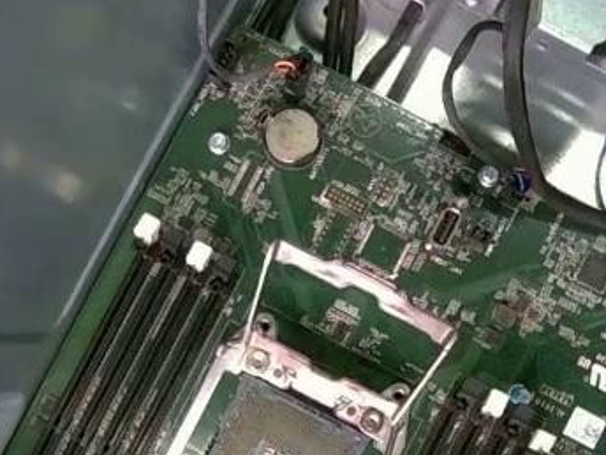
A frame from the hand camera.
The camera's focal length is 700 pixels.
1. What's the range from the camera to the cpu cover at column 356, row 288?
approx. 0.26 metres
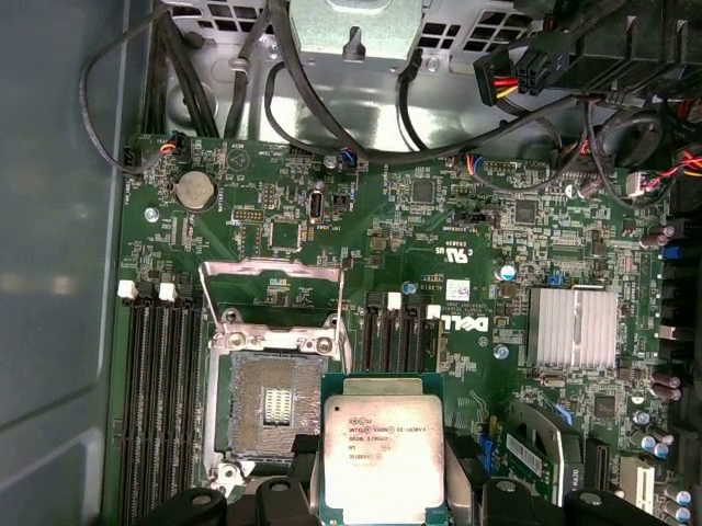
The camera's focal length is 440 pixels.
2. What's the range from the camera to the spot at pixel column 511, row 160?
approx. 0.24 metres
